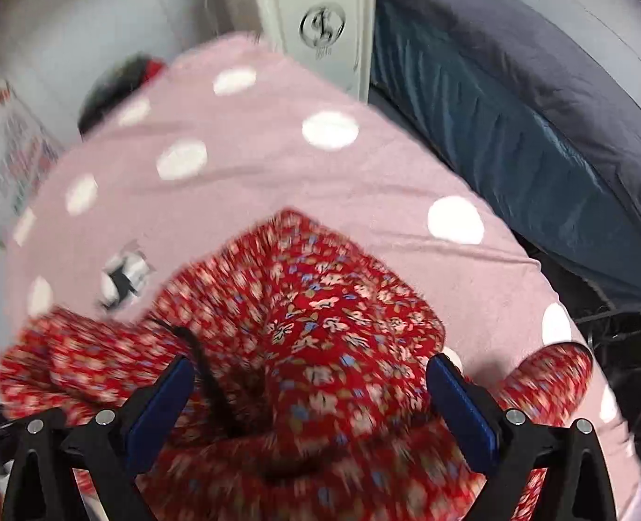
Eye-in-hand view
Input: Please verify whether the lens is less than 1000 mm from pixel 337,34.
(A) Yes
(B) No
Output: A
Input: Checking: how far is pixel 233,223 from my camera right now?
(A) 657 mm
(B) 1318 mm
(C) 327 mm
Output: C
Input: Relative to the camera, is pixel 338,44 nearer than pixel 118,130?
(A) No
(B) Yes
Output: A
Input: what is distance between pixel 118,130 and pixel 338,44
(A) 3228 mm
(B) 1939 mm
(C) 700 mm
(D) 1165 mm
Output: C
